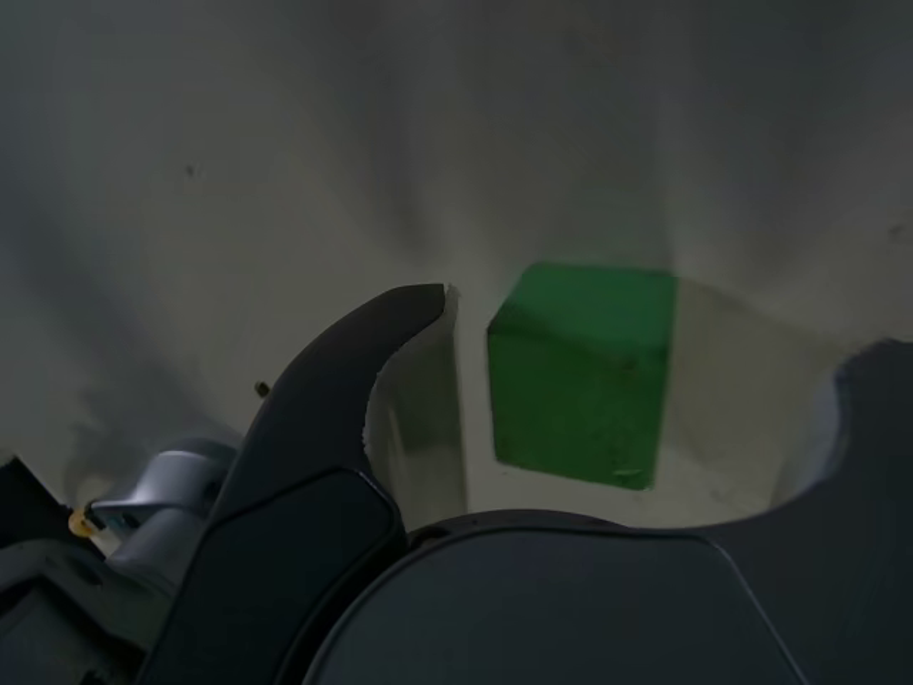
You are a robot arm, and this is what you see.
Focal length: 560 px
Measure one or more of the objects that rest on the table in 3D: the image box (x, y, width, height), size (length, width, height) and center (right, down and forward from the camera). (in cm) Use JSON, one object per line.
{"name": "green cube", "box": [488, 264, 188, 225], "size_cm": [4.0, 3.9, 4.1], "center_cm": [3.4, 0.6, 14.6]}

